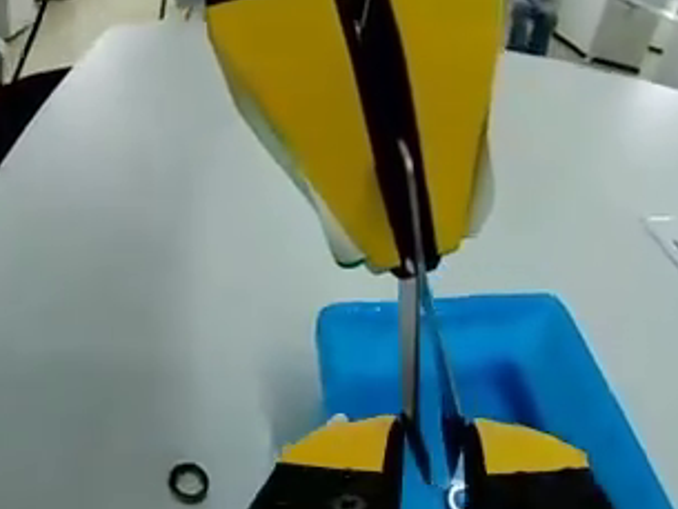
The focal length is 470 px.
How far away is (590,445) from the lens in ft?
0.60

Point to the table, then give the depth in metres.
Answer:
(123, 312), 0.247 metres

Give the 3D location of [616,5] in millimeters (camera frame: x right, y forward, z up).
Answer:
(2146, 2881, 1991)

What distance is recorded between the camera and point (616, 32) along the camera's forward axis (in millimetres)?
3029

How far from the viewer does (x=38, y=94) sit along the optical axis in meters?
0.78

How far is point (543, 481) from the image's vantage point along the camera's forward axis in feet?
0.25

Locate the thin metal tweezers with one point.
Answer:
(410, 334)

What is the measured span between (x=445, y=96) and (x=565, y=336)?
0.18 m

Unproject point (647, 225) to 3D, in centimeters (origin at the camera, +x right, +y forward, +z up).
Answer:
(28.3, 36.7, 2.2)

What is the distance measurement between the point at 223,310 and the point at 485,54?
8.63 inches

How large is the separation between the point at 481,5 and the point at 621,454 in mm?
188

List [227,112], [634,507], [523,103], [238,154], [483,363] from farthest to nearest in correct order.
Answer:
[523,103] → [227,112] → [238,154] → [483,363] → [634,507]

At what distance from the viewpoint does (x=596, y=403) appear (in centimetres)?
18.2

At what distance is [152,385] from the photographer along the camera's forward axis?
217 millimetres

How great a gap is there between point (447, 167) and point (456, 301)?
0.15 m

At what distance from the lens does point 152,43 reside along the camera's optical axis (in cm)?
53.6

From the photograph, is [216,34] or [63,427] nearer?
[216,34]

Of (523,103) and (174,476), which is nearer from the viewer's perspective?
(174,476)

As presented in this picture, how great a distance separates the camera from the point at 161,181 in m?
0.33
